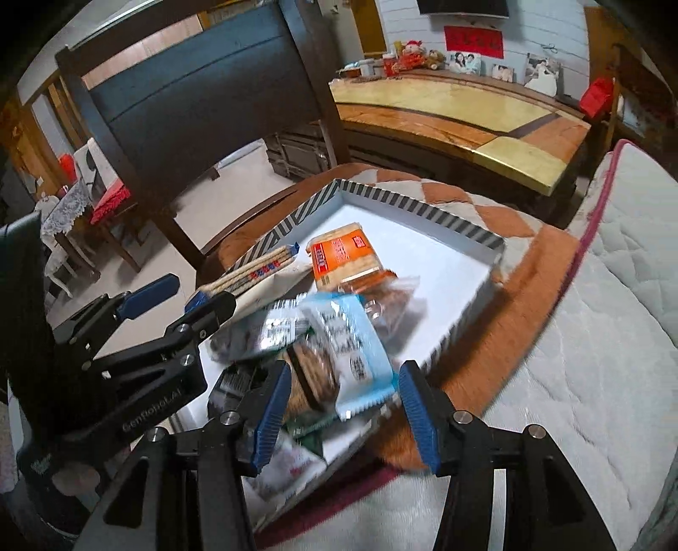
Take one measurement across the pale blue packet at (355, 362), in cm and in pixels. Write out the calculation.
Real size ≈ 8.2 cm
Endpoints: (331, 293), (371, 406)
Apparent size = √((371 - 331)² + (406 - 293)²) = 120 px
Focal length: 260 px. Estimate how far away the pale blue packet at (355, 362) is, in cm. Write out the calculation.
Depth = focal length × real size / apparent size = 260 × 8.2 / 120 = 17.8 cm
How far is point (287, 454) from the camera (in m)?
0.166
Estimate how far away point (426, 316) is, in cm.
21.1
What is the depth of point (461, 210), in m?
0.298
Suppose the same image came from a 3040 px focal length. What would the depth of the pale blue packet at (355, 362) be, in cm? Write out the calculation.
Depth = focal length × real size / apparent size = 3040 × 8.2 / 120 = 207.7 cm
